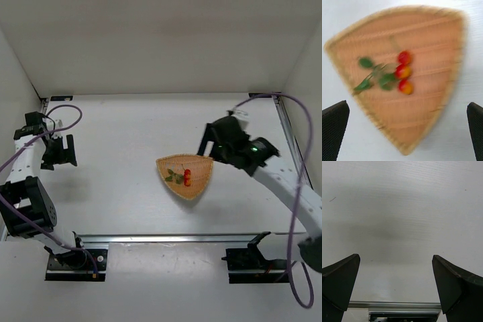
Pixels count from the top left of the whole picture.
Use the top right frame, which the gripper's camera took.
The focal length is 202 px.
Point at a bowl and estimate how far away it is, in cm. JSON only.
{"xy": [405, 112], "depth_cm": 34.8}
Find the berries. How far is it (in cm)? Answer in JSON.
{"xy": [402, 72], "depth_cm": 34.3}
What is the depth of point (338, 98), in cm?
39.5
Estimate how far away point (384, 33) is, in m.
0.348
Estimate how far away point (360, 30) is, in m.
0.351
